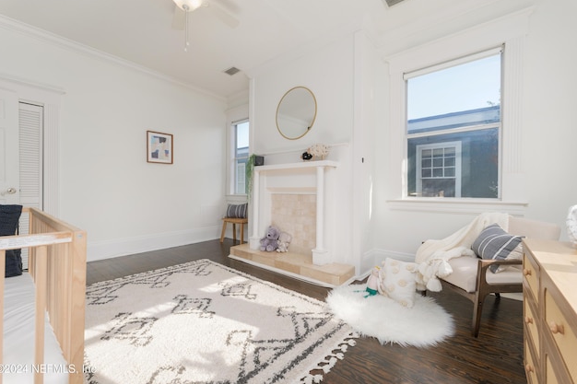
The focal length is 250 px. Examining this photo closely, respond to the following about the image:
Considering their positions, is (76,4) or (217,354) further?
(76,4)

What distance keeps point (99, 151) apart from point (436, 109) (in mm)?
4473

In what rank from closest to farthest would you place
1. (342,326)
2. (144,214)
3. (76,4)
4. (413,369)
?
(413,369)
(342,326)
(76,4)
(144,214)

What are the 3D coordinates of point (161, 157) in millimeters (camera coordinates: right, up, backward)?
(-2121, 588, -4262)

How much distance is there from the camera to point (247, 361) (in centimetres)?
150

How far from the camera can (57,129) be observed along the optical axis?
3230mm

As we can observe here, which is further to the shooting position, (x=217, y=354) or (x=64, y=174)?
(x=64, y=174)

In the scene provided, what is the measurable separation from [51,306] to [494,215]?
3.24 meters

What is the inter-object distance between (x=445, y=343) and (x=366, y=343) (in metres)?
0.52

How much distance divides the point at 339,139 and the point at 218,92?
119 inches

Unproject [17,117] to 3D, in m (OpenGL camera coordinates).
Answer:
(-3.16, 0.87, -2.96)

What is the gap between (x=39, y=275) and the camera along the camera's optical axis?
2.90 ft

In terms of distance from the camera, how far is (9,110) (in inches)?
115

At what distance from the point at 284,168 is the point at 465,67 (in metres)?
2.32

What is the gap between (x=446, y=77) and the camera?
2905mm

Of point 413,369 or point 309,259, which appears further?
point 309,259

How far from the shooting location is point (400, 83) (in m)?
3.13

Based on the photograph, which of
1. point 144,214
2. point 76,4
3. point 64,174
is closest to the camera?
point 76,4

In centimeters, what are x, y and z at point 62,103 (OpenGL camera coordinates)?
(-291, 114, -328)

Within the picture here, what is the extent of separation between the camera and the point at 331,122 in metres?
3.16

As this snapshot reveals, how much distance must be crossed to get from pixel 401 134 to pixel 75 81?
4.31 meters

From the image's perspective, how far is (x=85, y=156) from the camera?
3478mm

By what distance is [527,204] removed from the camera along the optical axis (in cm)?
239
